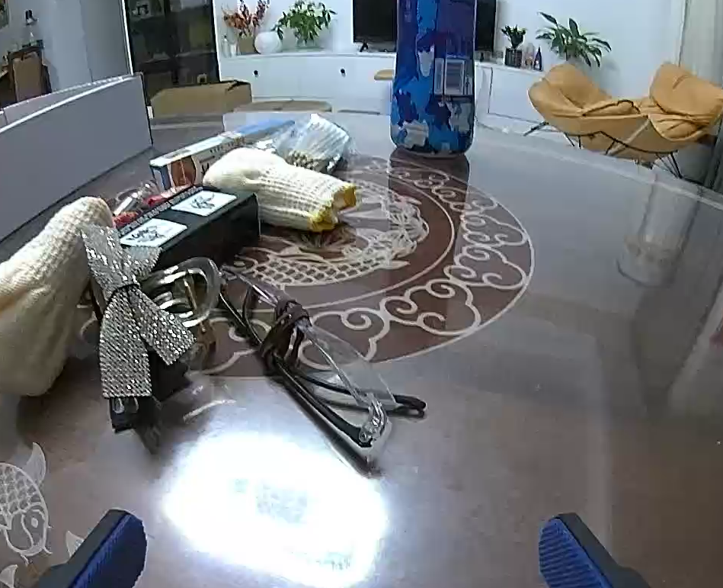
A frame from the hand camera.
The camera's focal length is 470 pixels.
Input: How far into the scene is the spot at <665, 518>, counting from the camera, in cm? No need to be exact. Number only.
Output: 14
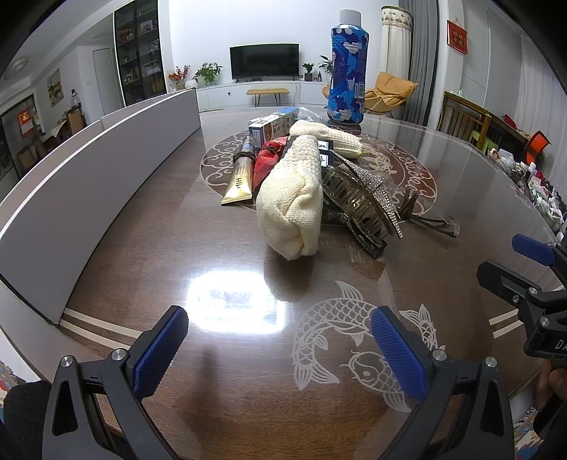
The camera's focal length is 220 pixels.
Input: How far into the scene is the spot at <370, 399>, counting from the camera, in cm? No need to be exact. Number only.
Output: 10
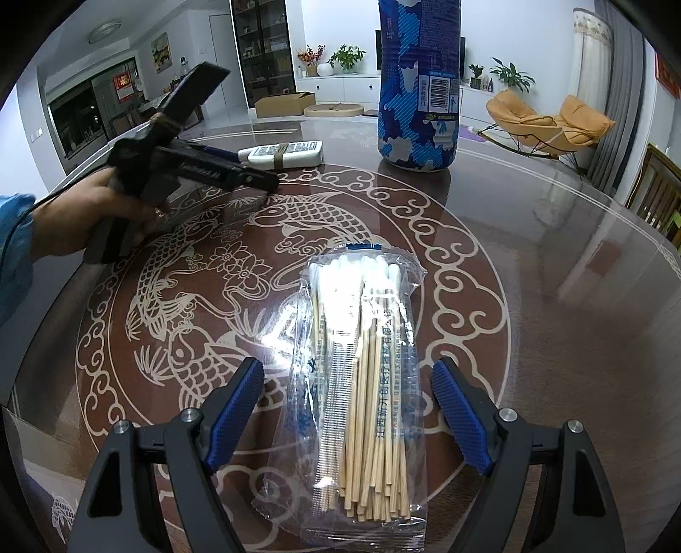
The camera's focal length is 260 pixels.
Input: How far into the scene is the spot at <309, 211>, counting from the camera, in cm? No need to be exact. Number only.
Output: 21
